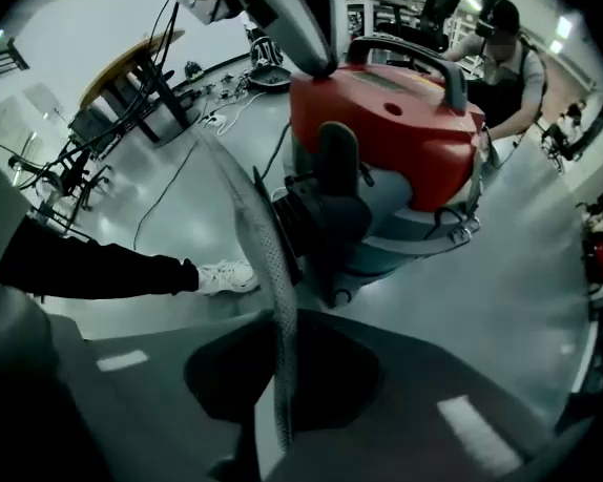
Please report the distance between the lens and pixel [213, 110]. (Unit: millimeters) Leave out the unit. 835
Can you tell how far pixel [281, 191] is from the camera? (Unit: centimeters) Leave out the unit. 57.3
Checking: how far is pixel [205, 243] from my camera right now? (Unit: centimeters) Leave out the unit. 52.3
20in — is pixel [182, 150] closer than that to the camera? No
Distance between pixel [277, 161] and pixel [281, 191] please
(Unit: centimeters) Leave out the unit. 17.0
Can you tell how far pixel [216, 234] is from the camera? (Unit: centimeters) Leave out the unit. 53.2
